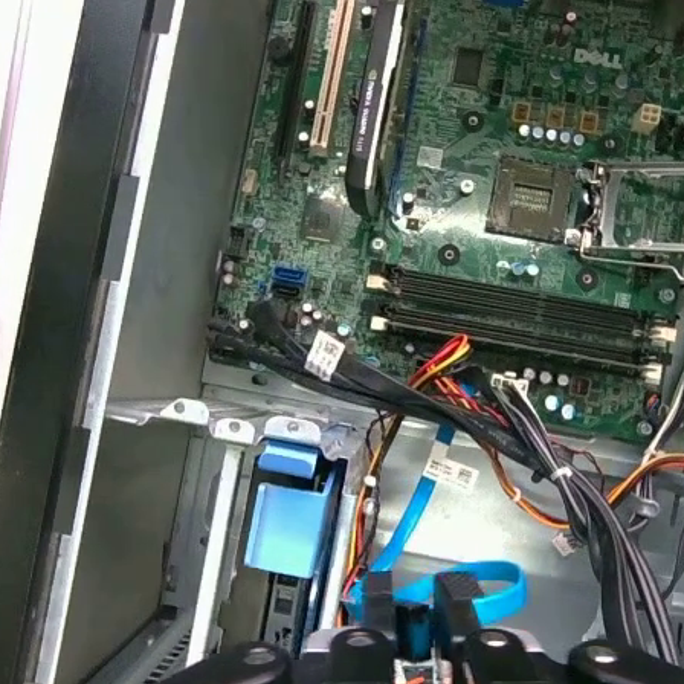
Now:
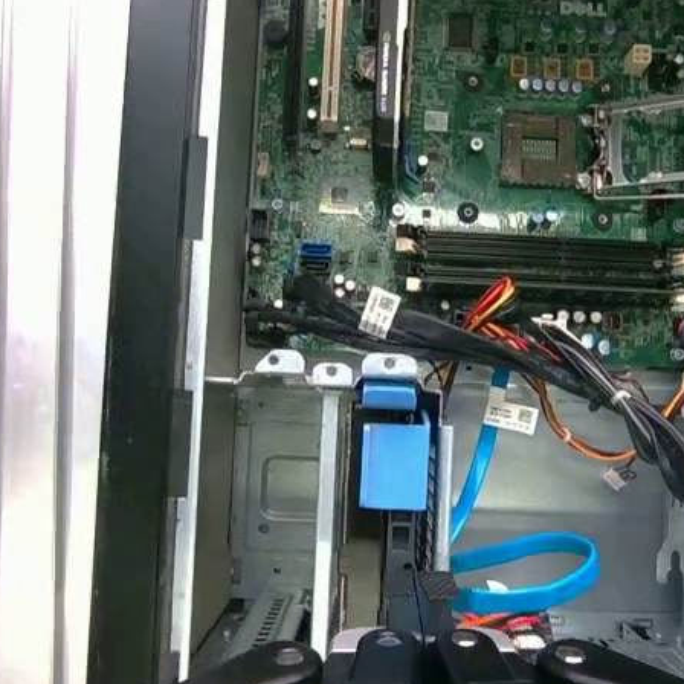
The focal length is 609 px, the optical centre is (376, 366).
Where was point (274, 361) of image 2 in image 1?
[180, 408]
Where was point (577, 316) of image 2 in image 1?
[544, 377]
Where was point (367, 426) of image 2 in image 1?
[262, 486]
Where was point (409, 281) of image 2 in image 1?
[375, 320]
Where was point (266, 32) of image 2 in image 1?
[270, 48]
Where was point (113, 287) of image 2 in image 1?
[23, 319]
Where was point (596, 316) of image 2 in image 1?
[563, 379]
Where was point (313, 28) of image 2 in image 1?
[319, 48]
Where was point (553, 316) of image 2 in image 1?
[517, 375]
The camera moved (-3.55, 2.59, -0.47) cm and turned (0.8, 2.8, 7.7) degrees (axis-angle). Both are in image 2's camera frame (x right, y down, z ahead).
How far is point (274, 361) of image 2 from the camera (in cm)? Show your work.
In image 1: (180, 408)
Lens distortion: small
With the camera's turn undone = (180, 408) rotated by (-0.8, -2.8, -7.7) degrees = (155, 446)
Parallax in x = 155 - 274 = -119 px
Pixels from centre = 155 - 376 = -221 px
Depth = (focal length · move right - pixels from centre · move ahead) / parallax = (609 · (-3.55) - (-221) · (-0.47)) / (-119) = (-2161.95 - 103.87) / (-119) = -2265.82 / (-119) = 19.0 cm
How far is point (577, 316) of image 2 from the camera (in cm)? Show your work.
In image 1: (544, 377)
Lens distortion: small
With the camera's turn undone = (544, 377) rotated by (-0.8, -2.8, -7.7) degrees = (513, 365)
Parallax in x = 513 - 577 = -64 px
Pixels from centre = 513 - 376 = 137 px
Depth = (focal length · move right - pixels from centre · move ahead) / parallax = (609 · (-3.55) - 137 · (-0.47)) / (-64) = (-2161.95 - (-64.39)) / (-64) = -2097.56 / (-64) = 32.8 cm
